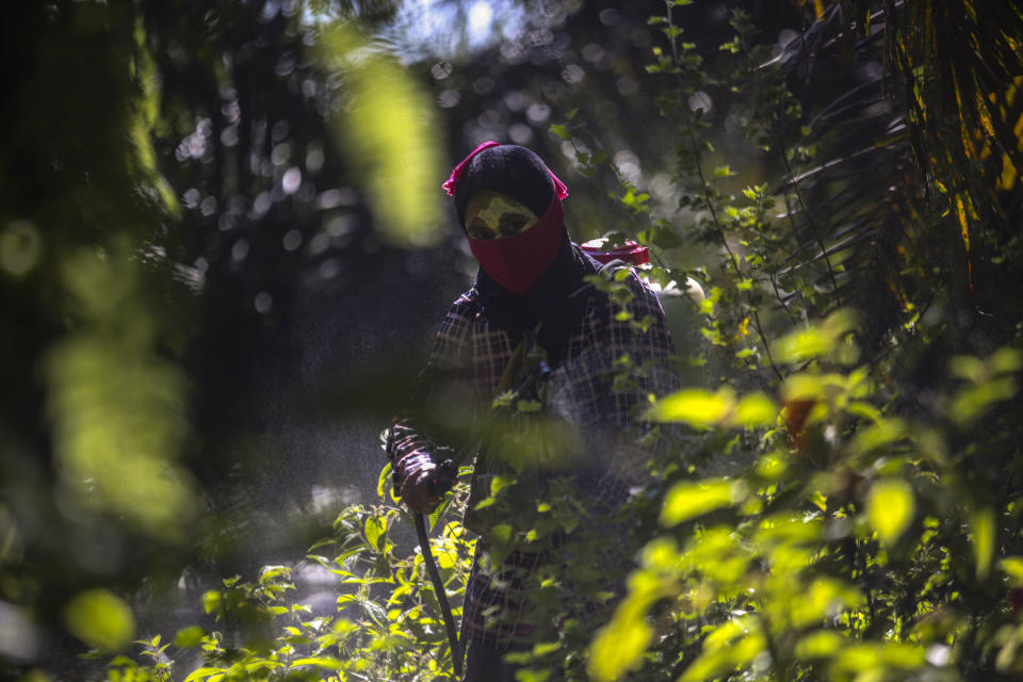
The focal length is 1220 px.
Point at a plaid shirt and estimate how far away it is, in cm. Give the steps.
Location: (567, 400)
Edges: (465, 636), (631, 272)
Apparent size = sqrt((631 - 465)^2 + (636 - 272)^2) = 400 px
Real size: about 68.2 cm
Distance from the camera = focal length * real size / apparent size = 1220 * 68.2 / 400 = 208.0 cm
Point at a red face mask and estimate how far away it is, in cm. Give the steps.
Location: (522, 252)
Edges: (487, 274), (564, 222)
Apparent size = sqrt((564 - 487)^2 + (274 - 222)^2) = 93 px
Real size: about 17.0 cm
Distance from the camera = focal length * real size / apparent size = 1220 * 17.0 / 93 = 223.0 cm
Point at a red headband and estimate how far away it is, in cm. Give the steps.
Location: (487, 145)
Edges: (454, 167), (564, 183)
Apparent size = sqrt((564 - 454)^2 + (183 - 167)^2) = 111 px
Real size: about 20.9 cm
Distance from the camera = focal length * real size / apparent size = 1220 * 20.9 / 111 = 229.7 cm
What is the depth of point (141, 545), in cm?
105.7
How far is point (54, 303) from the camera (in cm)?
102.7
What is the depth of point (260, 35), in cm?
119.3
